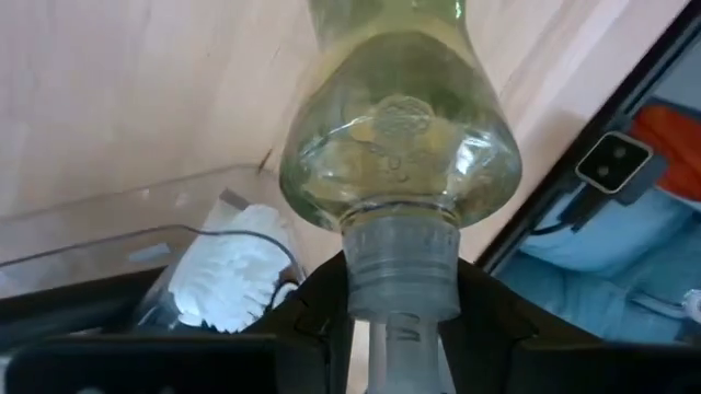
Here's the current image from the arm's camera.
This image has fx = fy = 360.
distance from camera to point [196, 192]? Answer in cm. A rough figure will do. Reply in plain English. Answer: The depth of point [196, 192] is 27 centimeters.
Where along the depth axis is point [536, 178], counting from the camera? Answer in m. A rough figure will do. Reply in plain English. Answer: Seen from the camera, point [536, 178] lies at a depth of 0.33 meters.
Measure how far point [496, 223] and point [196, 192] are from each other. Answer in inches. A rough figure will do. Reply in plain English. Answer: In the real scene, point [496, 223] and point [196, 192] are separated by 11 inches, point to point.
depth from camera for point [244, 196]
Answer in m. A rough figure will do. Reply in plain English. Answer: Looking through the camera, point [244, 196] is about 0.28 meters away.
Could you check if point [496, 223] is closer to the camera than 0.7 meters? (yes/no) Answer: yes
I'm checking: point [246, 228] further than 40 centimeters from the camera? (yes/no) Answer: no
